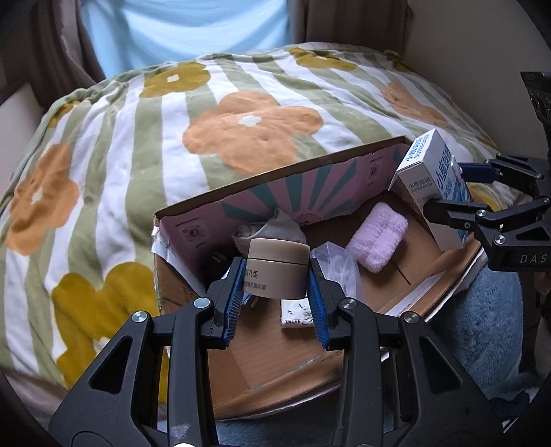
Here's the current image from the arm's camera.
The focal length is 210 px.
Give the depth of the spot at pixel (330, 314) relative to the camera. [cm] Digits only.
7.3
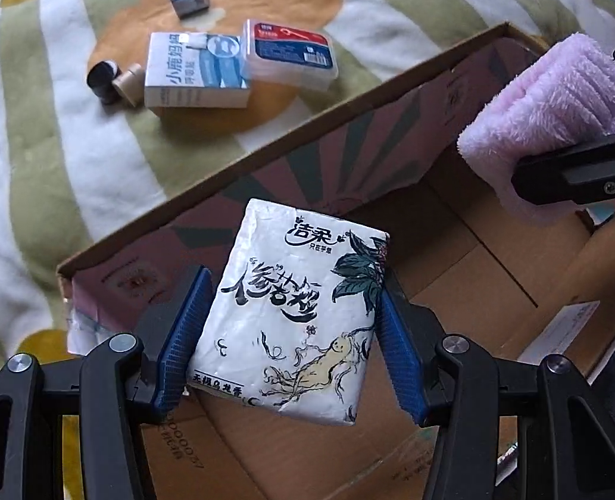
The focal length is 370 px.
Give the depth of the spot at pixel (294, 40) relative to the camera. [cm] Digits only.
26.1
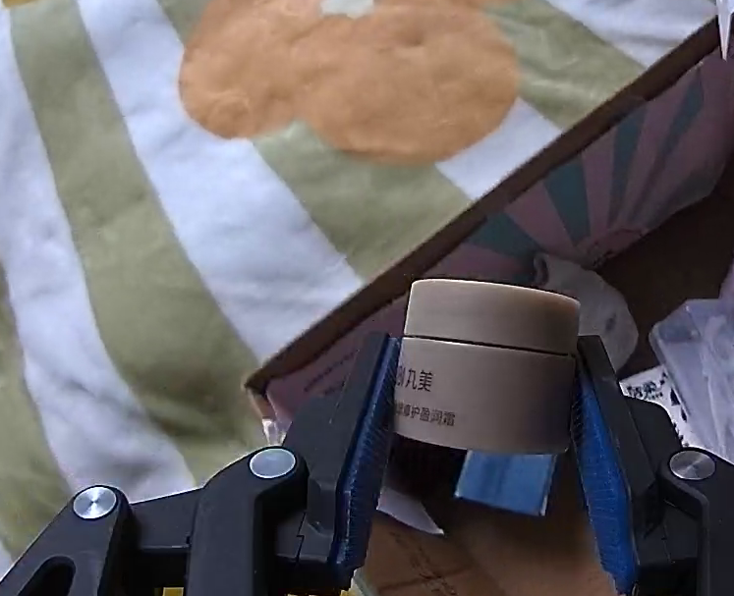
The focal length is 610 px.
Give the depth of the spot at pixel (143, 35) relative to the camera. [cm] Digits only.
43.5
